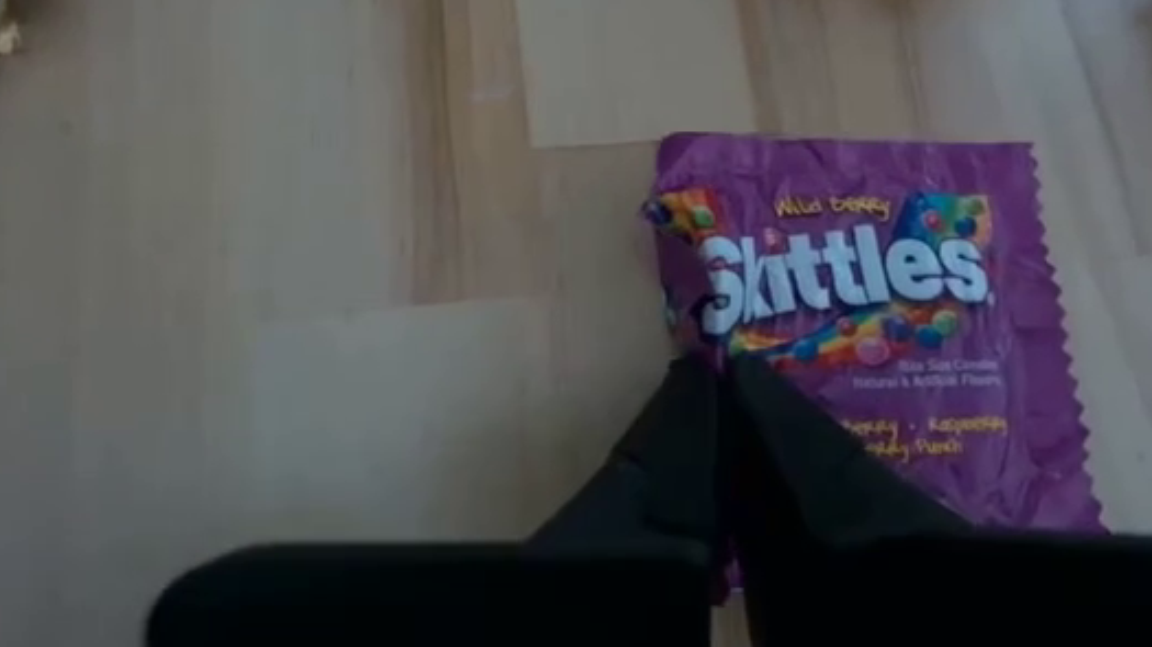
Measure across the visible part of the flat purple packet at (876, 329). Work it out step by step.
Actual size ≈ 6.7 cm
Opposite edges: (671, 323), (1063, 336)
Apparent size = √((1063 − 671)² + (336 − 323)²) = 392 px
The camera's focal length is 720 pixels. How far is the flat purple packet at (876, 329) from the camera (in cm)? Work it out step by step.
Depth = focal length × actual size ÷ apparent size = 720 × 6.7 ÷ 392 = 12.3 cm
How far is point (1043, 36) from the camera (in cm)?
14.6
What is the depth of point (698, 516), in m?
0.062
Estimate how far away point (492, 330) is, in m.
0.113
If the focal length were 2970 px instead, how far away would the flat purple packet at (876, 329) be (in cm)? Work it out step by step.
Depth = focal length × actual size ÷ apparent size = 2970 × 6.7 ÷ 392 = 50.8 cm
